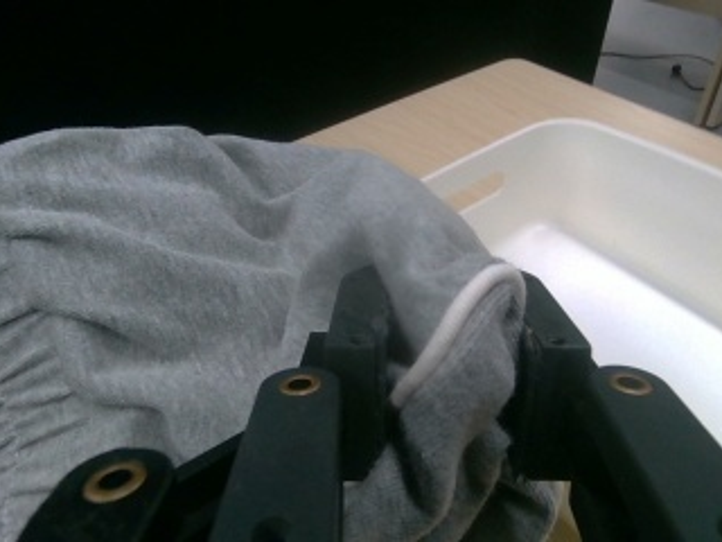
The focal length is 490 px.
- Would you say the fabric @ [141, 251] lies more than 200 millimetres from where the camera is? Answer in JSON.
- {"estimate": false}
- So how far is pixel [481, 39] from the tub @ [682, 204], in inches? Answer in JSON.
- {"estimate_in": 38.7}
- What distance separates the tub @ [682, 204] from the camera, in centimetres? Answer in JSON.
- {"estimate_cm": 31.0}
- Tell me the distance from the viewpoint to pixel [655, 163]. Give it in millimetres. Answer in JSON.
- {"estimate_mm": 315}
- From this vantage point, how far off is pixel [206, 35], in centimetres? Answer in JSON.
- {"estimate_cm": 85.2}
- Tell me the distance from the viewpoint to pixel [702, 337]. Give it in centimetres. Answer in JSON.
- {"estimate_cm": 30.7}
